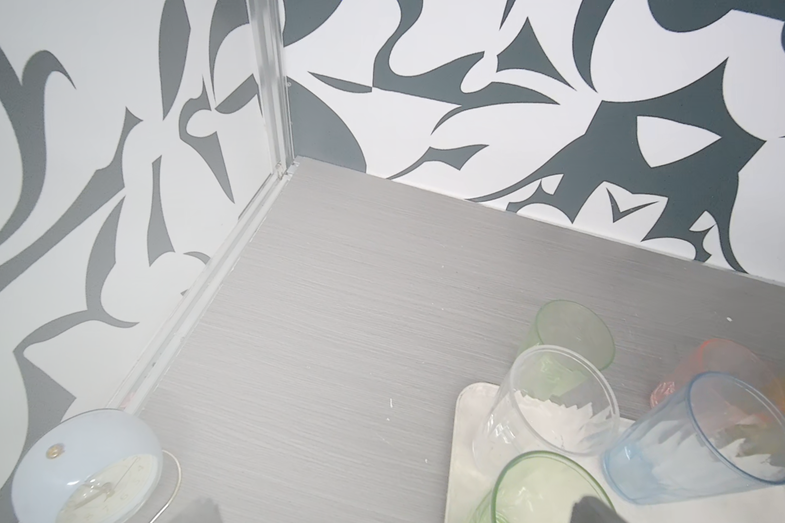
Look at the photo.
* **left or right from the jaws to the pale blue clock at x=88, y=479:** Left.
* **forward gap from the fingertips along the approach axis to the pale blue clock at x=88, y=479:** 11.5 cm.
